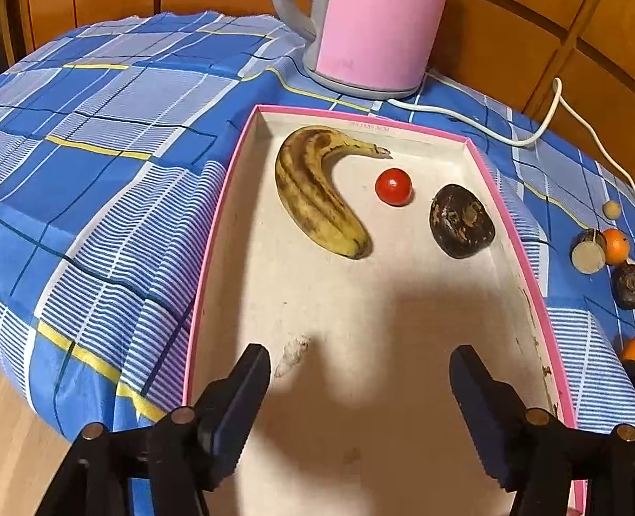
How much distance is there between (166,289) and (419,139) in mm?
221

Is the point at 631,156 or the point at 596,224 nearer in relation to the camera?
the point at 596,224

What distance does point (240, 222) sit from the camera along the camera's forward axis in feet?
0.658

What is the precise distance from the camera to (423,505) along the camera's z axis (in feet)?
0.391

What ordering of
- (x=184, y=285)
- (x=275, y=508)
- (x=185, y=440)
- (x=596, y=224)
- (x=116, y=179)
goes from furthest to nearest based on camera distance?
(x=596, y=224) > (x=116, y=179) > (x=184, y=285) > (x=275, y=508) > (x=185, y=440)

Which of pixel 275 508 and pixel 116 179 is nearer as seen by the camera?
pixel 275 508

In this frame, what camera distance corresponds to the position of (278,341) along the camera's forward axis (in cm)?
16.3

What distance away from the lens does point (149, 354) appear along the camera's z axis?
0.130m

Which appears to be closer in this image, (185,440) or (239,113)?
(185,440)

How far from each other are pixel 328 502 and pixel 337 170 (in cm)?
21.5

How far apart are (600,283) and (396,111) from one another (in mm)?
270

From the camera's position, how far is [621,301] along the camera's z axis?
212mm

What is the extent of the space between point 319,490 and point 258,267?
0.121 metres

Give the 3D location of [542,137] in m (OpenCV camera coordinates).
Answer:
(0.308, -0.172, 0.364)

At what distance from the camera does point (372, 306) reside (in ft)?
0.593

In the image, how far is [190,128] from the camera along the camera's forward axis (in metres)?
0.263

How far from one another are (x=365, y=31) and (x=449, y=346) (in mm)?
283

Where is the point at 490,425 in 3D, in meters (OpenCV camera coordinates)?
(0.043, 0.044, 0.069)

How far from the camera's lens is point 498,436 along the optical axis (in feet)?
0.211

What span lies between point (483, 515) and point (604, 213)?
38.4 cm

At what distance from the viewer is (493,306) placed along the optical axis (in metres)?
0.189

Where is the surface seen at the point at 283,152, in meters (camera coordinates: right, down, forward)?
(-0.023, -0.068, 0.209)

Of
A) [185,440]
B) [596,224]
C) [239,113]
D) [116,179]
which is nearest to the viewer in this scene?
[185,440]
